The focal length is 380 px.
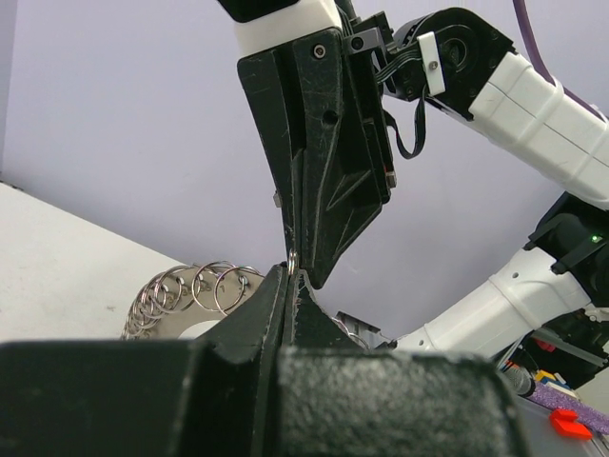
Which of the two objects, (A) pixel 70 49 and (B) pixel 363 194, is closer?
(B) pixel 363 194

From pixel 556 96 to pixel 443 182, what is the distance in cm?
36.5

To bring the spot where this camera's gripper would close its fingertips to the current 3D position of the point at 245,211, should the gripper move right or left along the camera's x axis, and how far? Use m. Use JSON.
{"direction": "left", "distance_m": 0.102}

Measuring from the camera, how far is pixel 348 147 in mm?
203

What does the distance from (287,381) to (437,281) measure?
0.720 meters

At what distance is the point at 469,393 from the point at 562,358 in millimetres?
1494

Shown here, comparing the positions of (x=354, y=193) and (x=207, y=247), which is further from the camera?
(x=207, y=247)

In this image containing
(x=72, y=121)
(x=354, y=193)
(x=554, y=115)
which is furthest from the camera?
(x=72, y=121)

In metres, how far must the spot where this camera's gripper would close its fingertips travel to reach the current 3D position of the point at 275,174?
0.060

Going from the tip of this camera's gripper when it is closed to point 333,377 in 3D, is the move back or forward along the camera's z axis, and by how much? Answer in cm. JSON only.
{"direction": "back", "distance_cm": 11.7}

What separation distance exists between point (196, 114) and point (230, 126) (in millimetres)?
65

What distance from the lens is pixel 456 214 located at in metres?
0.653

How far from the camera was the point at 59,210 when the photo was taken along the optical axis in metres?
0.688

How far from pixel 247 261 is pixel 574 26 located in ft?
2.091

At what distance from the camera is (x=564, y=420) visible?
710 mm

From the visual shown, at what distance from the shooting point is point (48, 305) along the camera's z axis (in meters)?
0.488

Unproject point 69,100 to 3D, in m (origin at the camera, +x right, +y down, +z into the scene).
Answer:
(-0.427, -0.243, 0.679)

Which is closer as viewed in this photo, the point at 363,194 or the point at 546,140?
the point at 363,194

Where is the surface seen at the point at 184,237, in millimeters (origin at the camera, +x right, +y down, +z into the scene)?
(-235, 9, 742)

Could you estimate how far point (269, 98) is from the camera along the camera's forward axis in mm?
189

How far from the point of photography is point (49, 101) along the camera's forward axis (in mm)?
684

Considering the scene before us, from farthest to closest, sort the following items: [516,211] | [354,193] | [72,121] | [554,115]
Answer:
[72,121]
[516,211]
[554,115]
[354,193]

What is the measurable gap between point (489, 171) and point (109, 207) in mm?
707

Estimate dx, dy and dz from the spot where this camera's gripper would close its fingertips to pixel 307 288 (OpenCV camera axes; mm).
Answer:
(7, 0, -32)

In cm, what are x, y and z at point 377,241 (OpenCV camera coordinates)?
(13.8, 1.6, 69.0)

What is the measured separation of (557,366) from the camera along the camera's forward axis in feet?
4.002

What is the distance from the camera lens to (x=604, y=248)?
332mm
